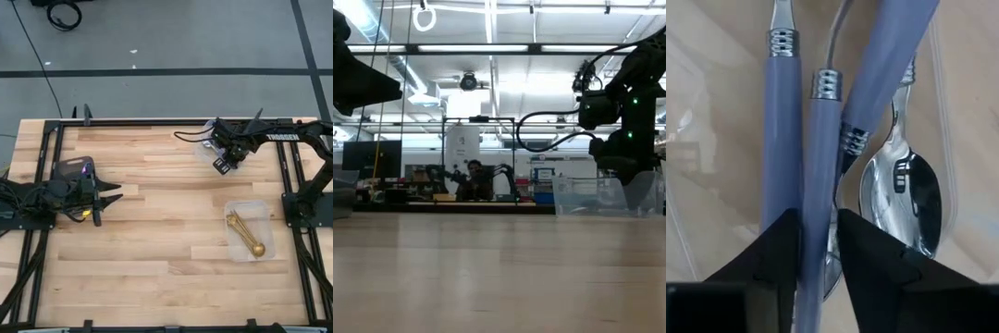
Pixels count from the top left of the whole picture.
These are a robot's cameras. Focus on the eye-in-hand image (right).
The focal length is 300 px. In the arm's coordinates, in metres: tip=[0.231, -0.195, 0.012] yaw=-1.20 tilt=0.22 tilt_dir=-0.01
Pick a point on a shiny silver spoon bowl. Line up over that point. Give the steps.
Shiny silver spoon bowl: at (905, 199)
Going straight down, the gripper lands at: (823, 219)
Gap right in the picture ≈ 0.036 m
Gap up in the picture ≈ 0.004 m
Picture right, in the arm's axes = (cos(yaw), sin(yaw)) = (cos(-1.20), sin(-1.20)) = (0.362, -0.932)
Picture up, in the arm's axes = (-sin(yaw), cos(yaw)) = (0.932, 0.362)
Move = gap right · picture right + gap up · picture up = 0.036 · (0.362, -0.932) + 0.004 · (0.932, 0.362) = (0.017, -0.032) m
New position = tip + move = (0.231, -0.195) + (0.017, -0.032) = (0.248, -0.227) m
Length of the move = √(0.017² + (-0.032)²) = 0.036 m
Lined up to begin with (within 0.02 m)? 0.036 ≥ 0.02, so no
